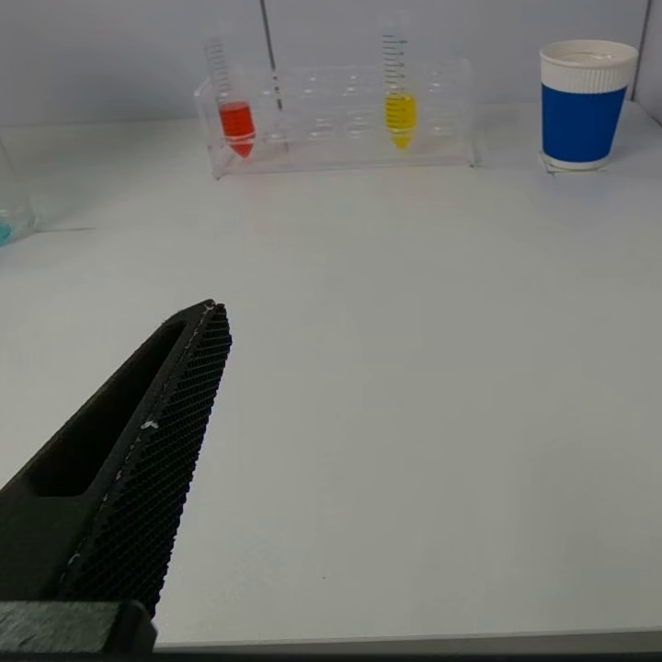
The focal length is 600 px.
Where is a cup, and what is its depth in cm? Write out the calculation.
Location: (586, 65)
Edge pixels: (588, 39), (588, 169)
Span in the image = 169 - 39 = 130 px
True span: about 10.9 cm
Distance from the camera = focal length * true span / span in the image = 600 * 10.9 / 130 = 50.3 cm
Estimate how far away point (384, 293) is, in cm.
38.3
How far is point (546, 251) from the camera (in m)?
0.414
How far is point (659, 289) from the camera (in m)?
0.375
